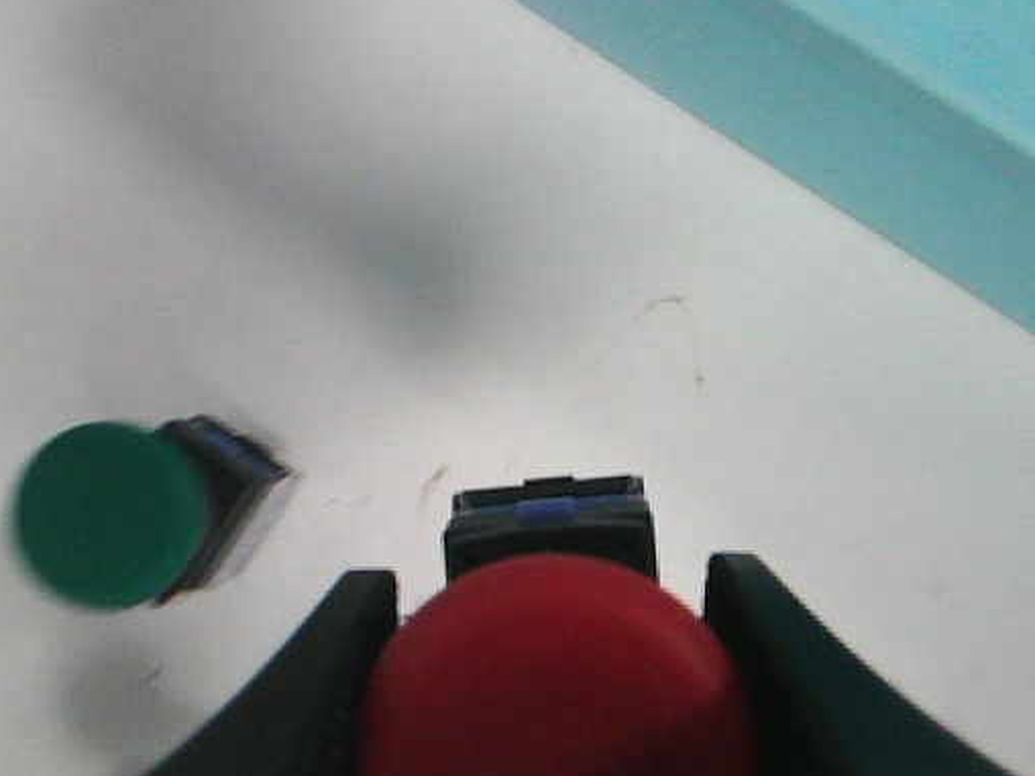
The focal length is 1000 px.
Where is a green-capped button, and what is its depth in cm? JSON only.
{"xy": [111, 516], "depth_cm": 21.1}
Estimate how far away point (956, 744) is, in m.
0.070
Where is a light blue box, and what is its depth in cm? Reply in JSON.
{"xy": [983, 60], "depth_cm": 28.2}
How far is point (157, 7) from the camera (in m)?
0.292
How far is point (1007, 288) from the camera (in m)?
0.258
